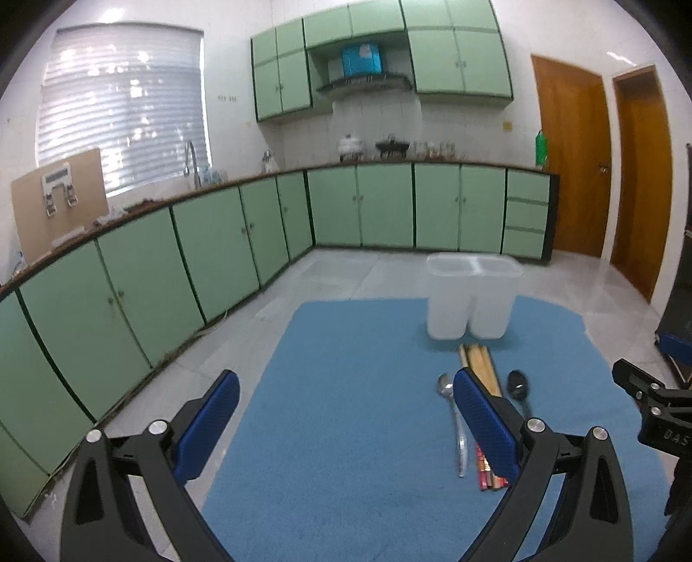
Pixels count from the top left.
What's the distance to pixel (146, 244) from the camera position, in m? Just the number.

0.952

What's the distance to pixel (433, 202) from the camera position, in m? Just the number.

1.879

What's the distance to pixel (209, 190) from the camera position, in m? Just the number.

1.237

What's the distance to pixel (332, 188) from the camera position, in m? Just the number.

2.125

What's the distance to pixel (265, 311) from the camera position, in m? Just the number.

1.533

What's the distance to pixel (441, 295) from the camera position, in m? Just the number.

0.373

